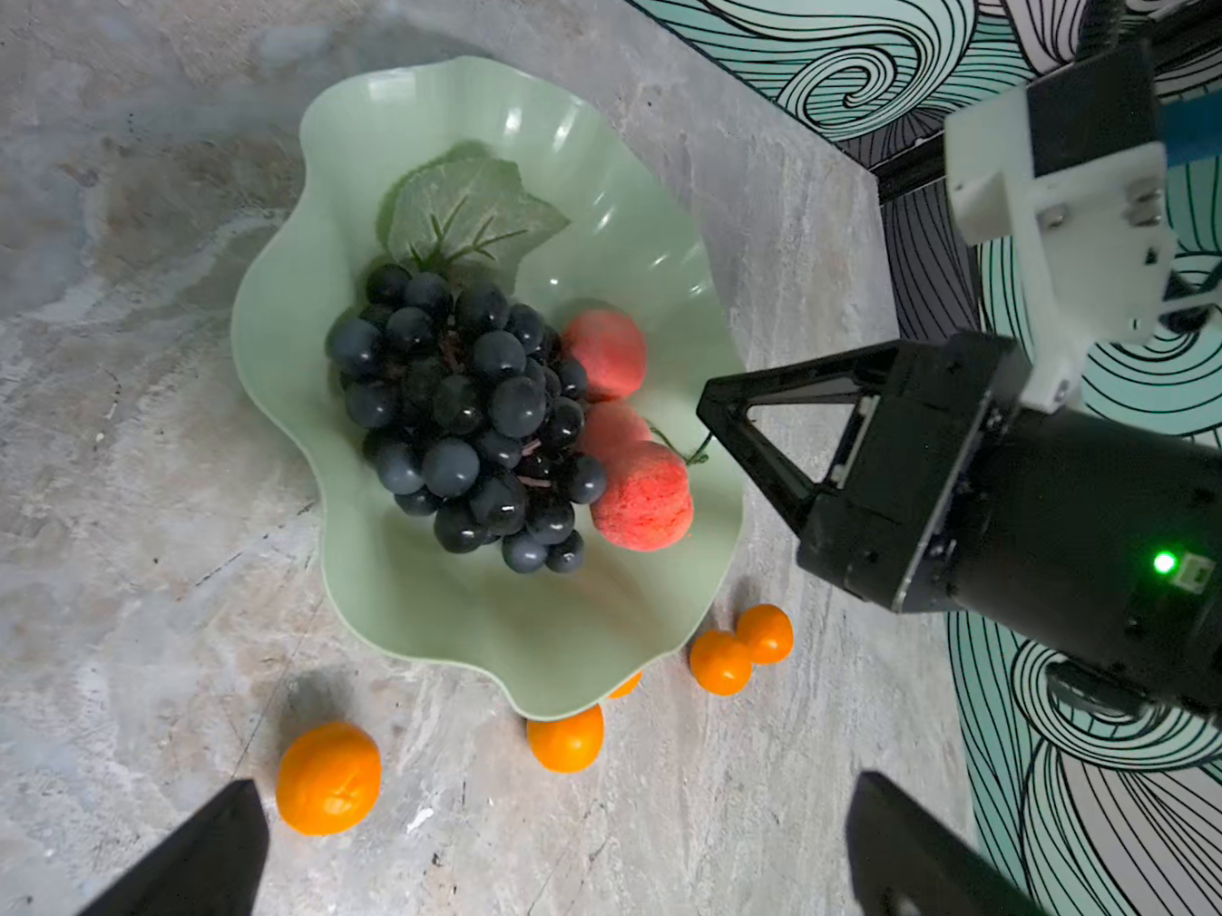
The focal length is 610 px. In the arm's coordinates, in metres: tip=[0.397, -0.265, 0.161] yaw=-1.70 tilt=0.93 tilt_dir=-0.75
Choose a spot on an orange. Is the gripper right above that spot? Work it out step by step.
Orange: pixel (327, 777)
Going straight down, the gripper lands at: (280, 707)
Gap right in the image ≈ 0.008 m
Gap up in the image ≈ -0.017 m
Image right, in the arm's axes = (cos(yaw), sin(yaw)) = (cos(-1.70), sin(-1.70)) = (-0.129, -0.992)
Image up, in the arm's axes = (-sin(yaw), cos(yaw)) = (0.992, -0.129)
Move = gap right * image right + gap up * image up = 0.008 * (-0.129, -0.992) + (-0.017) * (0.992, -0.129) = (-0.018, -0.006) m
Target = tip + move = (0.397, -0.265) + (-0.018, -0.006) = (0.379, -0.271) m
Length of the move = sqrt((-0.018)^2 + (-0.006)^2) = 0.019 m
Lined up (within 0.02 m)? 0.019 < 0.02, so yes
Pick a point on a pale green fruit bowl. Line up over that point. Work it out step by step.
Pale green fruit bowl: pixel (557, 634)
Going straight down, the gripper lands at: (280, 707)
Gap right in the image ≈ 0.088 m
Gap up in the image ≈ 0.022 m
Image right, in the arm's axes = (cos(yaw), sin(yaw)) = (cos(-1.70), sin(-1.70)) = (-0.129, -0.992)
Image up, in the arm's axes = (-sin(yaw), cos(yaw)) = (0.992, -0.129)
Move = gap right * image right + gap up * image up = 0.088 * (-0.129, -0.992) + 0.022 * (0.992, -0.129) = (0.010, -0.090) m
Target = tip + move = (0.397, -0.265) + (0.010, -0.090) = (0.407, -0.355) m
Length of the move = sqrt(0.010^2 + (-0.090)^2) = 0.091 m
Lined up to begin with (within 0.02 m)? 0.091 >= 0.02, so no
